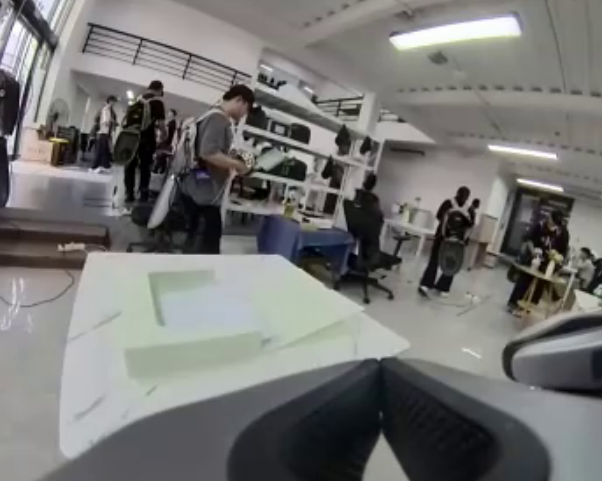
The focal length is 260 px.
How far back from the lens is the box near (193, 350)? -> ~1.4 feet
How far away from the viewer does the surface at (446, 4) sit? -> ~5.0 feet
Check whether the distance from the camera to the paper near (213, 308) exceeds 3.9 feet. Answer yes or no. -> No
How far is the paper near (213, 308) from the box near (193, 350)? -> ~0.7 feet
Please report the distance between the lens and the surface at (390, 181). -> ~18.4 feet
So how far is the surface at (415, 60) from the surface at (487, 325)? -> ~11.1 feet
